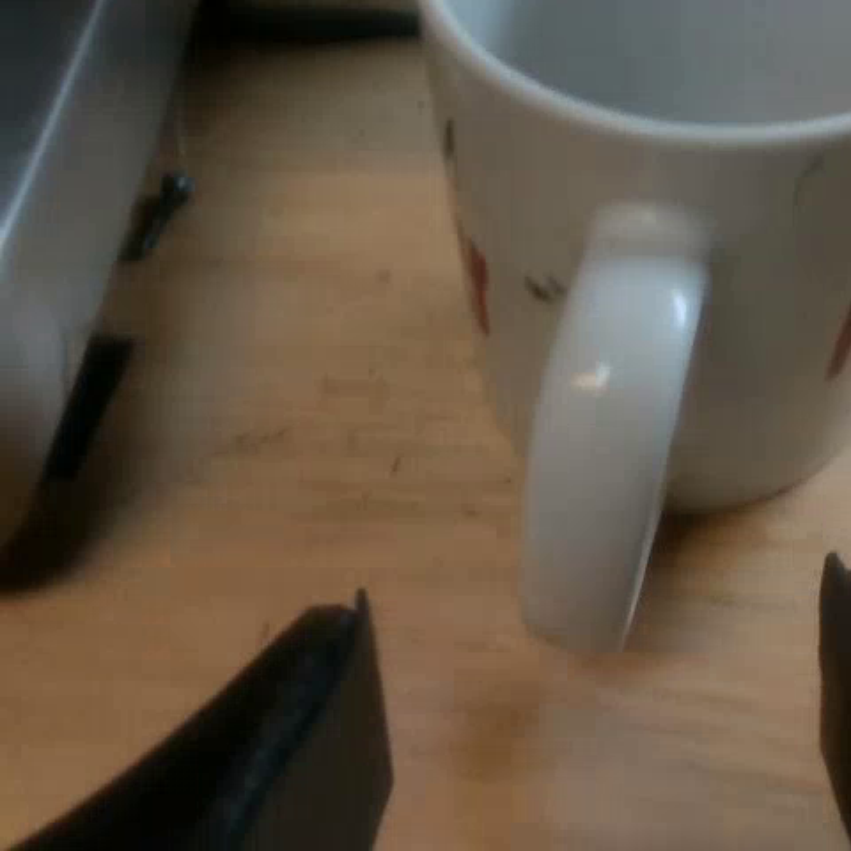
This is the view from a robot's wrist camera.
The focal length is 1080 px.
I'm curious how wide the loop handle at (603, 444) is. I need it in inches. 0.7 inches.
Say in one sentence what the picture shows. The picture shows a close view of a white mug on a wooden surface, with dark gripper fingers in front of it and a silvery object to the left.
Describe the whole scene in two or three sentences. A white mug with dark and red markings stands on a light wooden surface, its handle facing the camera. A silvery object with dark parts along its lower edge sits at the left. Two dark gripper fingers reach in from the bottom and right edges of the view.
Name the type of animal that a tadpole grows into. A tadpole grows into an amphibian such as a frog or toad.
How long is the loop handle at (603, 444), measured along its longest visible side? I need it in inches. 2.4 inches.
Where along the depth axis is the object at (54, 266), counting from the camera? I need it in inches. 7.5 inches.
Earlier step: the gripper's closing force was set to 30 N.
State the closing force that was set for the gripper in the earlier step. 30 N
